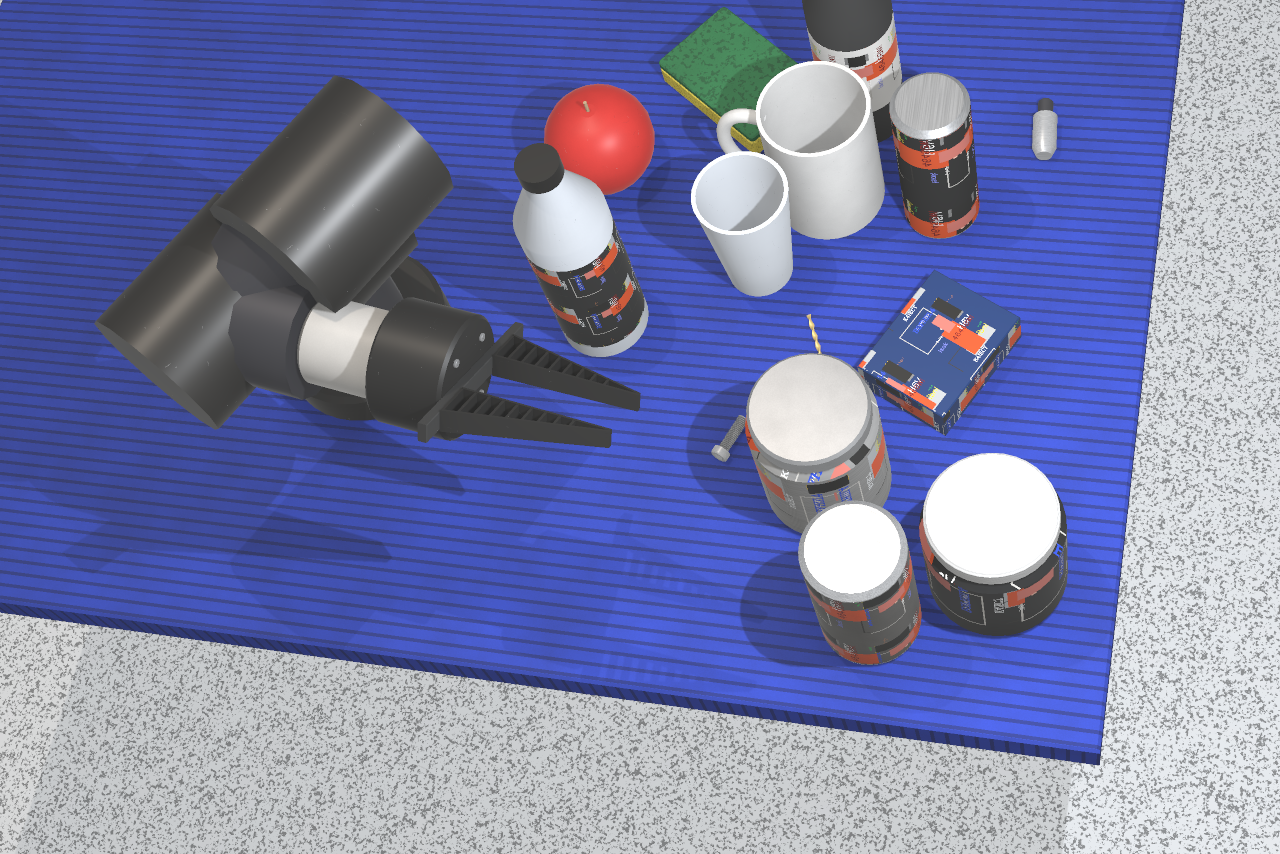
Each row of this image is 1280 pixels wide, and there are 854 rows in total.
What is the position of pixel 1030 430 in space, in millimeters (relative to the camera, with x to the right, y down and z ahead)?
(263, 2, 1335)

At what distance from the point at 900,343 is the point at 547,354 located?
290mm

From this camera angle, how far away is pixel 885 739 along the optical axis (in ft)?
6.630

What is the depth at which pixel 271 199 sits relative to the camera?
112.9 centimetres

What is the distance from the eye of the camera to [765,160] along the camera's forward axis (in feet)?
4.431

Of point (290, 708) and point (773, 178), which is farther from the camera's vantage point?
point (290, 708)

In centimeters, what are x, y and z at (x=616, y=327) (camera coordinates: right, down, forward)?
(-1.7, -7.0, 139.5)

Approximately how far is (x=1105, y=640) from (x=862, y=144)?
1.211ft

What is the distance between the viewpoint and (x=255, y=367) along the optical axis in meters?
1.167

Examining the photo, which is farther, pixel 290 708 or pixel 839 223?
pixel 290 708

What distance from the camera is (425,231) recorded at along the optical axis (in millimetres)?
1505

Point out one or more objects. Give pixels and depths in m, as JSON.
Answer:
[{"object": "plug", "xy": [1044, 130], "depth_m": 1.415}, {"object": "cup", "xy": [742, 206], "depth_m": 1.403}]

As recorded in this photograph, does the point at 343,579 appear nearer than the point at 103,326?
No

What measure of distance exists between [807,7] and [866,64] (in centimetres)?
6.1

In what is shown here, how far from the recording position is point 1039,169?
142.2 cm

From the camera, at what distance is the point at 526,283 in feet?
4.810

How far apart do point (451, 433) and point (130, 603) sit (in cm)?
38.2

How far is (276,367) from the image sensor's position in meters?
1.161
